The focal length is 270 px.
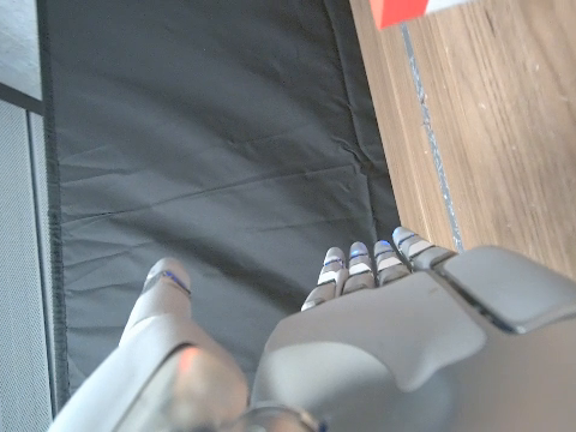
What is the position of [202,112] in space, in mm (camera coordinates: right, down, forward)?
(-209, -237, 693)

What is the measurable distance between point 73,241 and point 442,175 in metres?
0.858

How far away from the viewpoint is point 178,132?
2.309 feet

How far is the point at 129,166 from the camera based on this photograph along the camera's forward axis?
2.390ft

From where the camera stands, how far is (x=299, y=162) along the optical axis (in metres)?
0.622

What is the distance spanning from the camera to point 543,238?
14.8 cm

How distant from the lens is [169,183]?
69.6 centimetres

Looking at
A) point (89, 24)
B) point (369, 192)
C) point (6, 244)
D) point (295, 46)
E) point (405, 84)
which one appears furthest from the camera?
point (6, 244)

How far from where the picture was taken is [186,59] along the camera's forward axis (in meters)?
0.721

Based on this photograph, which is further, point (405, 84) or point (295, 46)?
point (295, 46)

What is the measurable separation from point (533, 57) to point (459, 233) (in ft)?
0.539

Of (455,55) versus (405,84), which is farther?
(405,84)

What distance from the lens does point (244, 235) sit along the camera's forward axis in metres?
0.638

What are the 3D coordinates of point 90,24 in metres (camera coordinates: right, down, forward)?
(-0.538, -0.483, 0.802)

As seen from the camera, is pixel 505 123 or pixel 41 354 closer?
pixel 505 123

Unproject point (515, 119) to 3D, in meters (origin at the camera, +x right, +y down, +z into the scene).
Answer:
(0.143, -0.056, 0.157)

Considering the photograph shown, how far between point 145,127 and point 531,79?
2.565 ft

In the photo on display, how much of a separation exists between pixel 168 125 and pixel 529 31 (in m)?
0.729

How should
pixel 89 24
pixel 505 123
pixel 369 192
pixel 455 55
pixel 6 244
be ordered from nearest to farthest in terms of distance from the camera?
pixel 505 123
pixel 455 55
pixel 369 192
pixel 89 24
pixel 6 244

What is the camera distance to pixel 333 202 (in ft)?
1.957

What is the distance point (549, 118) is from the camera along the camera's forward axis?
0.131 metres

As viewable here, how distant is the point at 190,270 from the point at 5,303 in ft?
4.444

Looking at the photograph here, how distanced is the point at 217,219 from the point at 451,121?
533 millimetres
